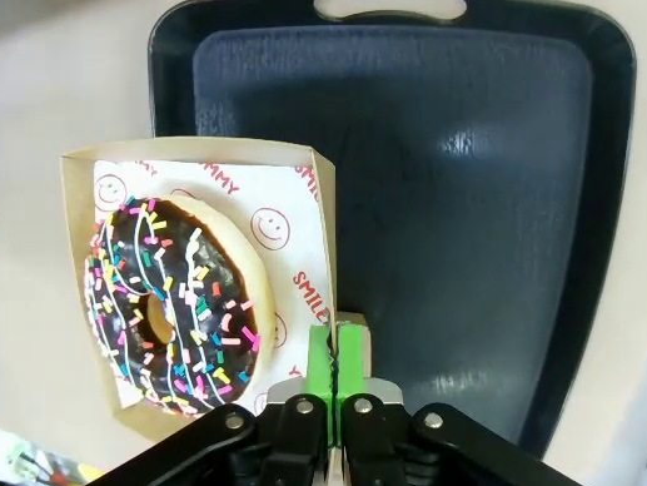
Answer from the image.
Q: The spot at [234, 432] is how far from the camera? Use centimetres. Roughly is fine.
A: About 9cm from the camera.
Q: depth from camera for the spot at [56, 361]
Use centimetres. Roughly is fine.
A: 41cm or so.
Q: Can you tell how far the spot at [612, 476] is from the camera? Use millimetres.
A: Approximately 1398mm.
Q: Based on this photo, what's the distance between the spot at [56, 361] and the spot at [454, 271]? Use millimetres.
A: ~400mm
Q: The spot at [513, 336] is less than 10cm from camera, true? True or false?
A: False.
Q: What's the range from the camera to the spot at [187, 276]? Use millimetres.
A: I'd say 151mm.
